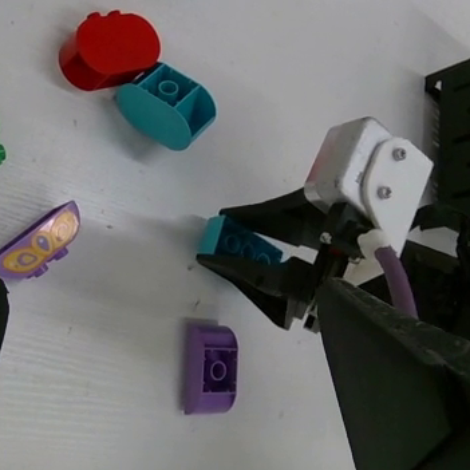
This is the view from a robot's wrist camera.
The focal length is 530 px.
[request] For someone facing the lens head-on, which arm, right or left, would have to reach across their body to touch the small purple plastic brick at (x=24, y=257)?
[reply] left
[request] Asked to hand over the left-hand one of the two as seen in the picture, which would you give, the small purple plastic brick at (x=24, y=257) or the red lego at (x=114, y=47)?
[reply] the small purple plastic brick
